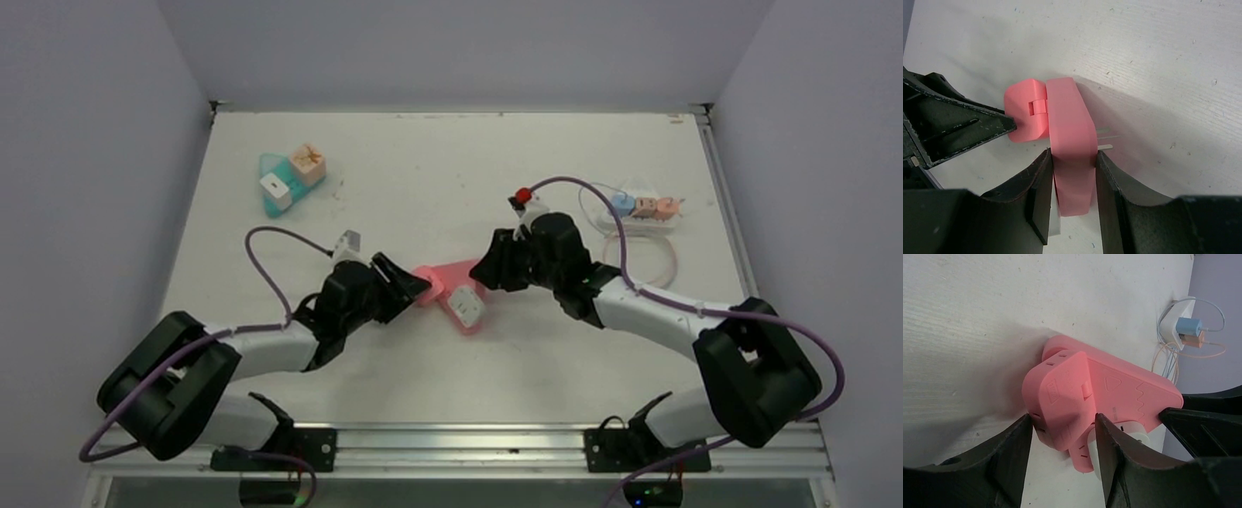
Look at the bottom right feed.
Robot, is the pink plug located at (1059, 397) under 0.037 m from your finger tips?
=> Yes.
